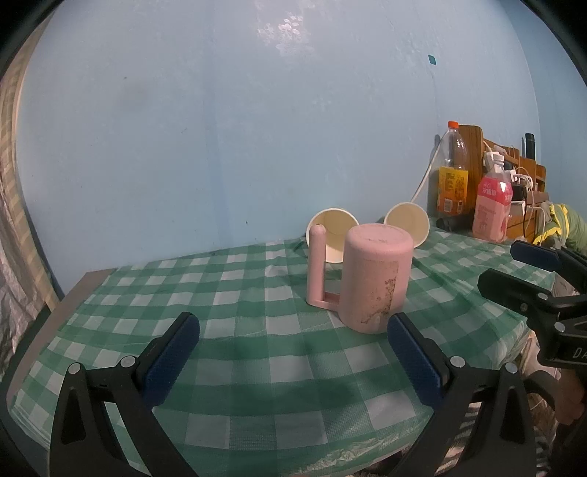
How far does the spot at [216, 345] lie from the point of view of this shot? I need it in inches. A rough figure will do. Roughly 8 in
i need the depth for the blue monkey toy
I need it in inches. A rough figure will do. I don't see any blue monkey toy in this image.
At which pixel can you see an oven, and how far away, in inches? I don't see an oven.
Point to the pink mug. [374, 278]
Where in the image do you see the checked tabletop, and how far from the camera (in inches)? [234, 315], 10 in
